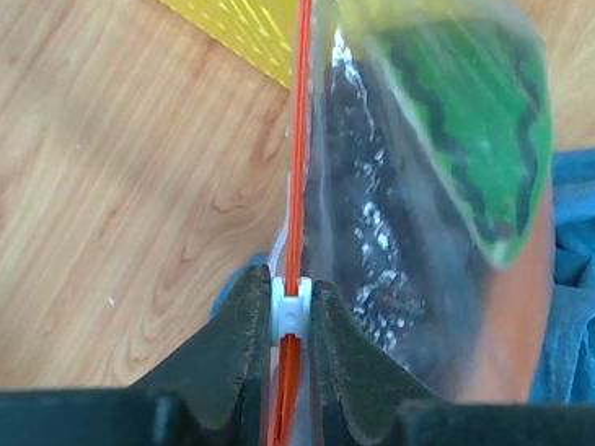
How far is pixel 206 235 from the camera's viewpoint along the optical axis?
424 mm

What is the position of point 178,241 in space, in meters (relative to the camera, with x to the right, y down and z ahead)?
(-0.080, 0.013, 0.428)

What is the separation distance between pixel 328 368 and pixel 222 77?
393mm

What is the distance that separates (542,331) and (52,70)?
0.422 meters

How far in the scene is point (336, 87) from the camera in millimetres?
169

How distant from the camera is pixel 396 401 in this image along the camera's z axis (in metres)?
0.079

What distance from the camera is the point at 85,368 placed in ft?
1.365

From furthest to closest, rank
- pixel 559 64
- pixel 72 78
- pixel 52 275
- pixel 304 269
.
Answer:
pixel 72 78 > pixel 52 275 > pixel 559 64 > pixel 304 269

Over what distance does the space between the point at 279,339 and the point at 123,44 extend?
16.47 inches

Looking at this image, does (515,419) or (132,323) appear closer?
(515,419)

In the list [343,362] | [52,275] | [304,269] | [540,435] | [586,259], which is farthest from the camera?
[52,275]

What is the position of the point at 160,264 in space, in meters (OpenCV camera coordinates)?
(-0.091, 0.028, 0.425)

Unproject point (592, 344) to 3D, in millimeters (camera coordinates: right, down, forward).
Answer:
(113, 47, 244)

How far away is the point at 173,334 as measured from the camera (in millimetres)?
407

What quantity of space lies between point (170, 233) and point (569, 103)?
269 mm

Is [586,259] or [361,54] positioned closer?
[361,54]

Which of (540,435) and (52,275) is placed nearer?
(540,435)

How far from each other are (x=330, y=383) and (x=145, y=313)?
0.348 m

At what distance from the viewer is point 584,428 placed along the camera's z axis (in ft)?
0.112

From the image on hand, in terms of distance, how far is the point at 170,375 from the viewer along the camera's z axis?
87 millimetres

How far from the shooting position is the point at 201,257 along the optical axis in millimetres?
419

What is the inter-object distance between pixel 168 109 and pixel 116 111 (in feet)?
0.143

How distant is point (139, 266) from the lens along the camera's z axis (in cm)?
43.0
